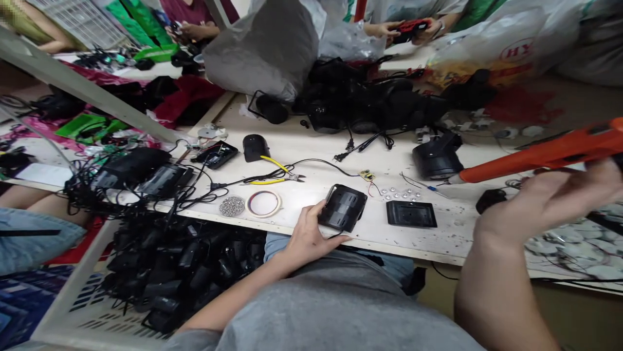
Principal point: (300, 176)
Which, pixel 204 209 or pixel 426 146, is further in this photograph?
pixel 204 209

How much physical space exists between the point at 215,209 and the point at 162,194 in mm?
141

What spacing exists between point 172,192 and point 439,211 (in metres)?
0.66

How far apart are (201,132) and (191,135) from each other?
0.111 ft

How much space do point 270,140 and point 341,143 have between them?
0.23 metres

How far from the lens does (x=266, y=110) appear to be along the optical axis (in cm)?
49.7

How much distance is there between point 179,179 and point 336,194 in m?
0.41

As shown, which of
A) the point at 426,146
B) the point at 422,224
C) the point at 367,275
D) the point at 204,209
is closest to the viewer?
the point at 367,275

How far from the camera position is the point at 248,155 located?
1.438 feet

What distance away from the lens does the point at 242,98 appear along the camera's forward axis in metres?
0.61

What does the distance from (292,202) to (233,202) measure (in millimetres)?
155

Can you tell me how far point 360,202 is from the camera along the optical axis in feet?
1.03

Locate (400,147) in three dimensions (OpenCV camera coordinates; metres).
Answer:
(0.287, -0.111, 0.436)

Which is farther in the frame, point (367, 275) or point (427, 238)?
point (427, 238)

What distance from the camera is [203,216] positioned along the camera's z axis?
0.39 metres

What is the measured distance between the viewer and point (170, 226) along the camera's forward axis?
765 mm

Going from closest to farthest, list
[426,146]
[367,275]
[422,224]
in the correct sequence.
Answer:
1. [367,275]
2. [422,224]
3. [426,146]

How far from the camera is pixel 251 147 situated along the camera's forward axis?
438mm

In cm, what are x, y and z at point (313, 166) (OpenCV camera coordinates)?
(3.5, -3.8, 43.3)

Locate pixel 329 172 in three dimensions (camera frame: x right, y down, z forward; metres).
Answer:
(0.079, -0.015, 0.419)

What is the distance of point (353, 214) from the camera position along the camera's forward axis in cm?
30.4

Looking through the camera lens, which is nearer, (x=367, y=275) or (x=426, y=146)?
(x=367, y=275)

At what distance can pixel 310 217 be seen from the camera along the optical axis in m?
0.29
